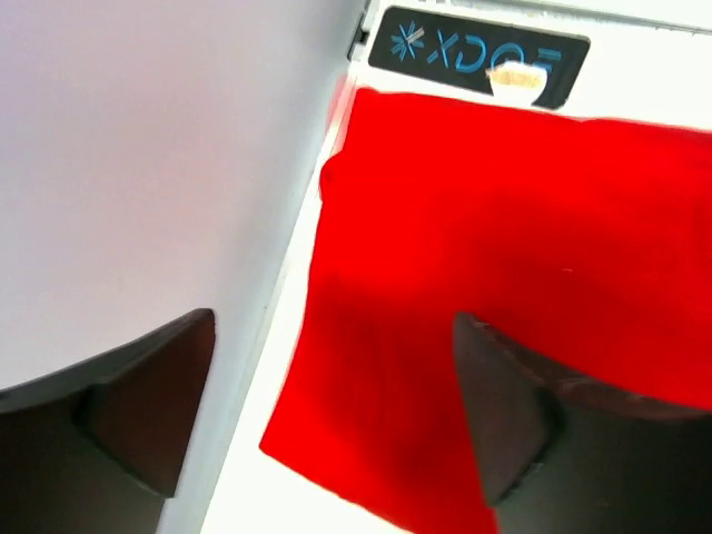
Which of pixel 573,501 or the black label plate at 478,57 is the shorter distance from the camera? Pixel 573,501.
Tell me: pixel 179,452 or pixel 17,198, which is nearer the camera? Pixel 179,452.
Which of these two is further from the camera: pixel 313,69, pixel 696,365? Pixel 313,69.
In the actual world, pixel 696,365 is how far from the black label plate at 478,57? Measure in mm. 178mm.
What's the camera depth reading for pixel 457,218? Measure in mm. 235mm.
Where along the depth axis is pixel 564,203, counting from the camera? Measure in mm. 209mm.
